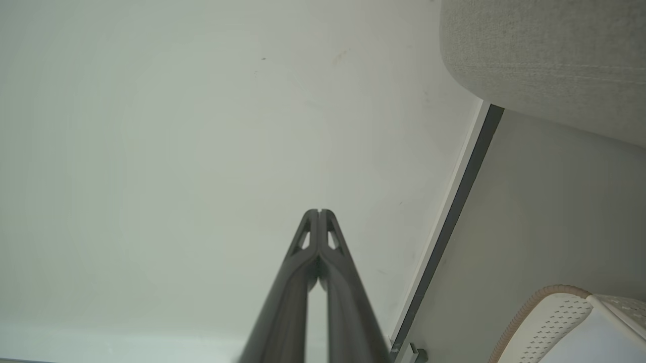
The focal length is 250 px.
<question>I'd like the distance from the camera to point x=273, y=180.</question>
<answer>Approx. 26.2 inches</answer>
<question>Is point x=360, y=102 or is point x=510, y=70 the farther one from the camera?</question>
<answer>Point x=360, y=102</answer>
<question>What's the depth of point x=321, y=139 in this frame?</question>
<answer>Approx. 24.3 inches</answer>
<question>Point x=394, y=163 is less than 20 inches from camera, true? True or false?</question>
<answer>False</answer>
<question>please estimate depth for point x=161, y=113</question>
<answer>Approx. 22.2 inches</answer>
